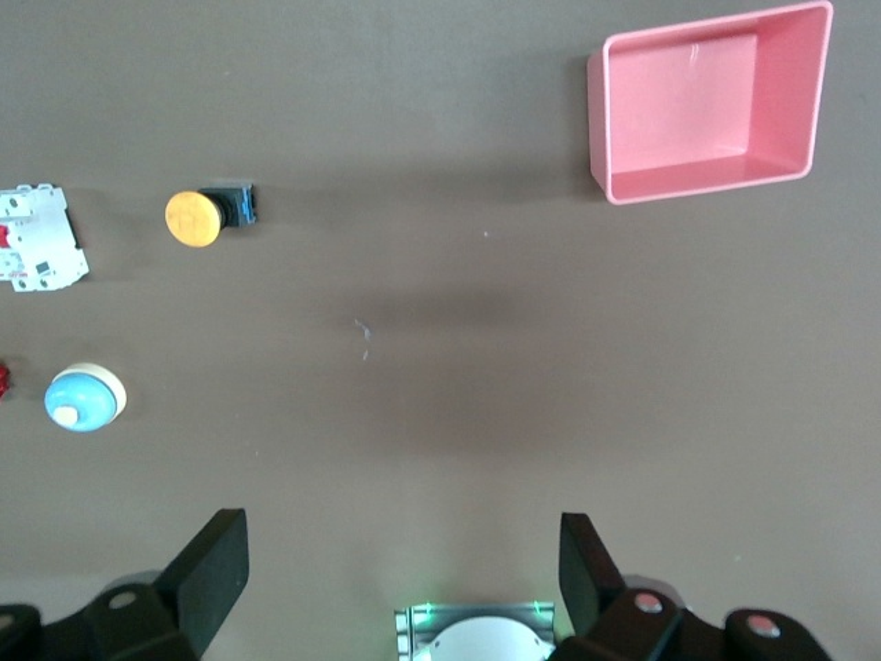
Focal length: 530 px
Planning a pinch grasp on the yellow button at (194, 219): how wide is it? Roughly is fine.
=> 0.04 metres
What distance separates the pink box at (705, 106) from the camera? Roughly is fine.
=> 0.42 metres
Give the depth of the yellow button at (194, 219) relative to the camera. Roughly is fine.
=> 0.37 metres
